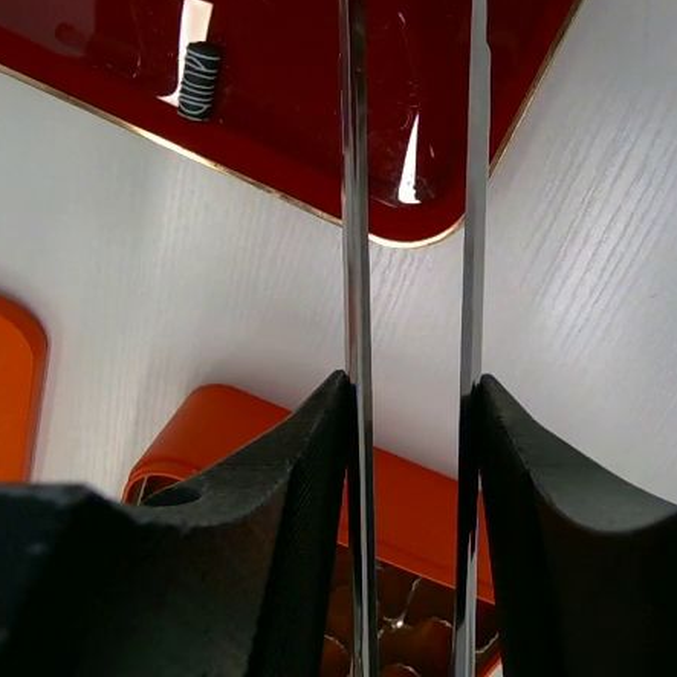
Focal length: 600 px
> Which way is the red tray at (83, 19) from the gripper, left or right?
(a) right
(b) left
(b)
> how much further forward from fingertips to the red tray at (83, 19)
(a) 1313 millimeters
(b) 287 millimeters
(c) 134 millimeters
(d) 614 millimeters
(c)
